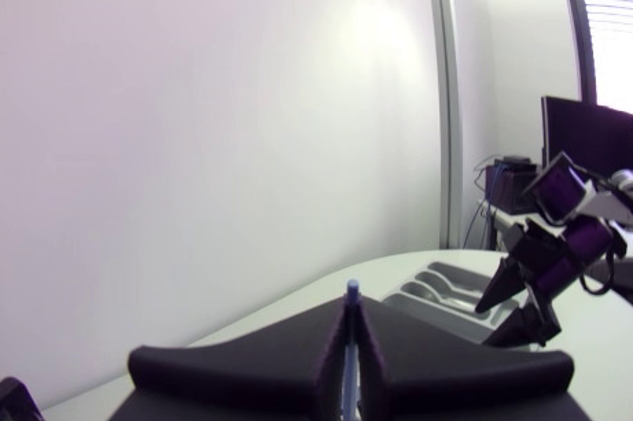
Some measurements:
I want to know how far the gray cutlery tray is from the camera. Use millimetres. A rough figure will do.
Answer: 757 millimeters.
